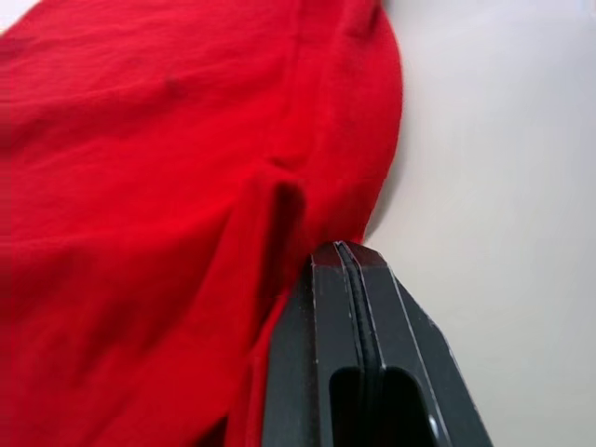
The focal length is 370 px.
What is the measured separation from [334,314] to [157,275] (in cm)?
6.0

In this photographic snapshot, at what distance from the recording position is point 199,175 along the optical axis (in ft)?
0.43

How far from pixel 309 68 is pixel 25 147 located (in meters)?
0.13

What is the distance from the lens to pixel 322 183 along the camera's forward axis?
0.10 metres

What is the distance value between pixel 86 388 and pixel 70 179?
89 millimetres

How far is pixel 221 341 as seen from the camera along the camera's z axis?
0.274ft

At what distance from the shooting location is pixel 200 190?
4.92 inches

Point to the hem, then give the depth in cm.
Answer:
[350, 222], 9.7 cm

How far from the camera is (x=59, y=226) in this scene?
0.411 feet

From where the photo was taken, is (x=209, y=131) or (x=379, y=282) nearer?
(x=379, y=282)

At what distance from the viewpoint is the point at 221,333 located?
8.4 cm

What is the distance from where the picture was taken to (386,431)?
0.06 m

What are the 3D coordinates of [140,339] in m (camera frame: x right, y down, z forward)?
(-0.040, 0.030, 0.093)

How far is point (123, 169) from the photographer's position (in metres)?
0.14

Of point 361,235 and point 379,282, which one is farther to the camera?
point 361,235

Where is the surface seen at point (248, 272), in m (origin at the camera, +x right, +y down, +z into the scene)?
(-0.012, 0.012, 0.085)

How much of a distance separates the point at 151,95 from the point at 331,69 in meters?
0.08

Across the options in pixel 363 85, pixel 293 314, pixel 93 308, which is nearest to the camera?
pixel 293 314
